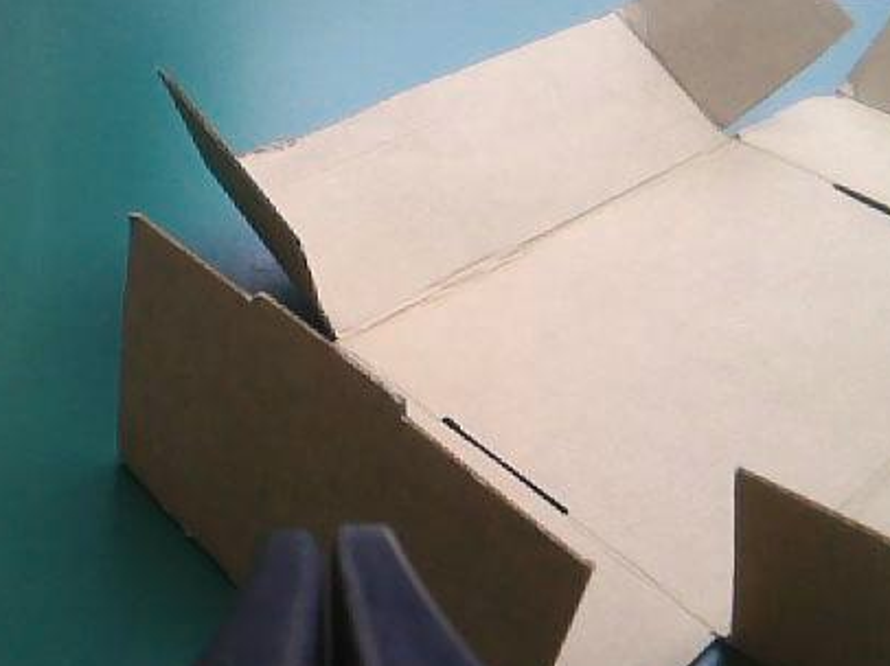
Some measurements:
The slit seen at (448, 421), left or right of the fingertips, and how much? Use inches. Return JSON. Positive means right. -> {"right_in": 2.0}
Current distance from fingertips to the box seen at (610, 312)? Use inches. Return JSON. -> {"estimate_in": 14.7}
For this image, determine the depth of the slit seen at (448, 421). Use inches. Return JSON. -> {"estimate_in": 16.2}
